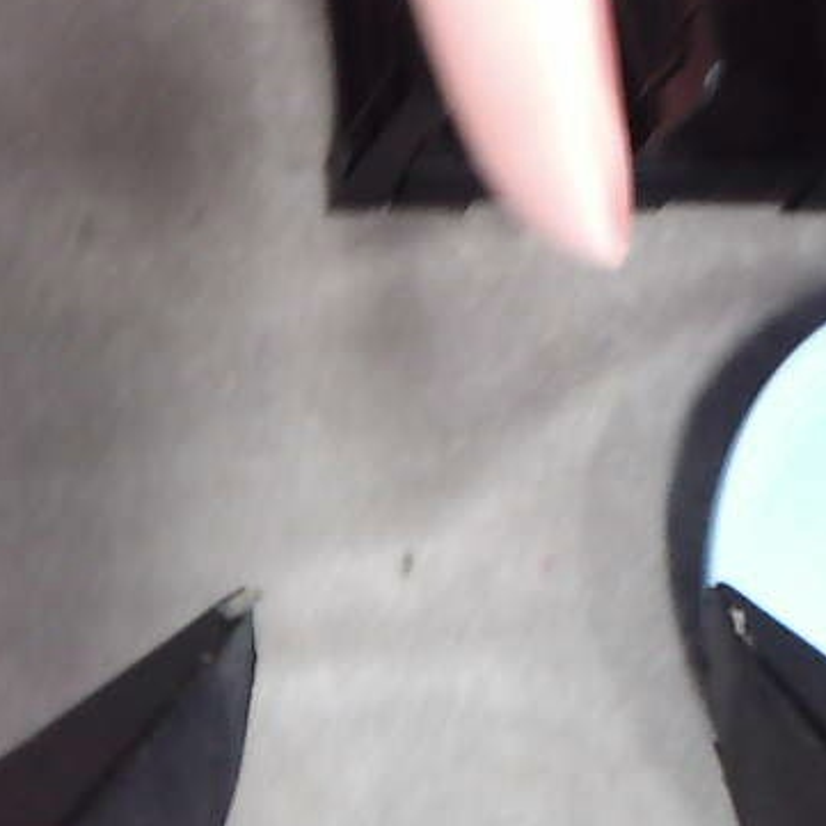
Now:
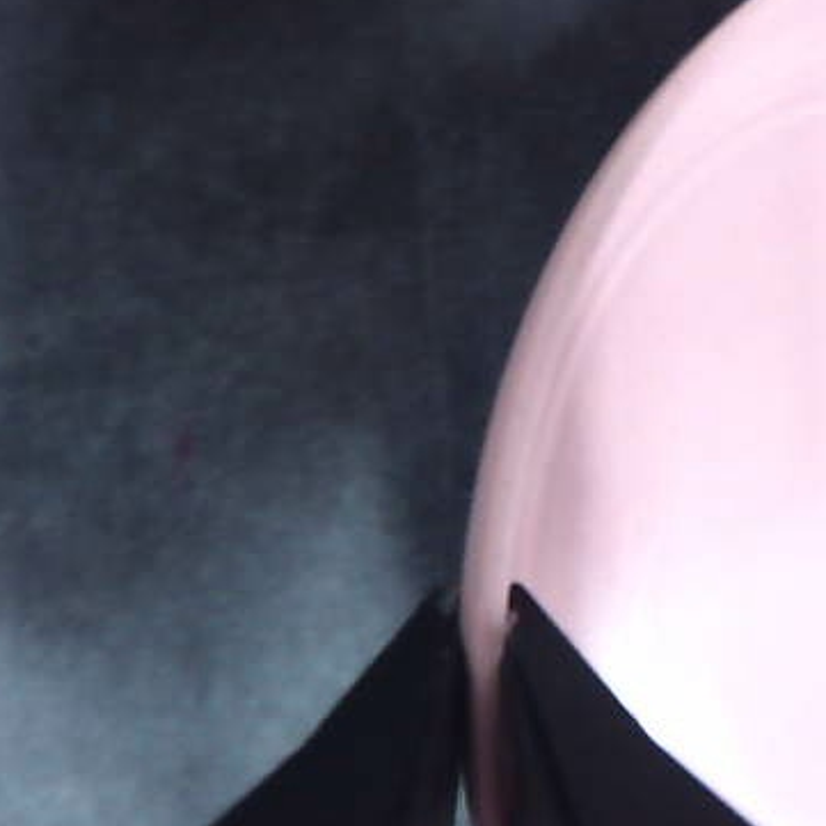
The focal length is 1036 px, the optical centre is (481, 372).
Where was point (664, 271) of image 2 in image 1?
[767, 458]
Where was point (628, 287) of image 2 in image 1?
[750, 468]
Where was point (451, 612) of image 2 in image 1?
on the gripper
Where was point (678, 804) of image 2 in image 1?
on the gripper
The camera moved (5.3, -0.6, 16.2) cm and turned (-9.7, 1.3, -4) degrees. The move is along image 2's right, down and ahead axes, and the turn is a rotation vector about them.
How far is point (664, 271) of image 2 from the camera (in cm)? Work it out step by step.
Match in image 1: (767, 458)
Lens distortion: small
Corrected for the turn = (767, 458) rotated by (9.7, -1.3, 4) degrees = (741, 301)
Parallax in x = 741 − 664 = 77 px
Pixels from centre = 741 − 481 = 260 px
Depth = (focal length × move right − pixels from centre × move ahead) ÷ parallax = (1036 × 5.3 − 260 × 16.2) ÷ 77 = (5490.8 − 4212) ÷ 77 = 1278.8 ÷ 77 = 16.6 cm
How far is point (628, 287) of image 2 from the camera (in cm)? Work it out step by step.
Match in image 1: (750, 468)
Lens distortion: small
Corrected for the turn = (750, 468) rotated by (9.7, -1.3, 4) degrees = (723, 310)
Parallax in x = 723 − 628 = 95 px
Pixels from centre = 723 − 481 = 242 px
Depth = (focal length × move right − pixels from centre × move ahead) ÷ parallax = (1036 × 5.3 − 242 × 16.2) ÷ 95 = (5490.8 − 3920.4) ÷ 95 = 1570.4 ÷ 95 = 16.5 cm
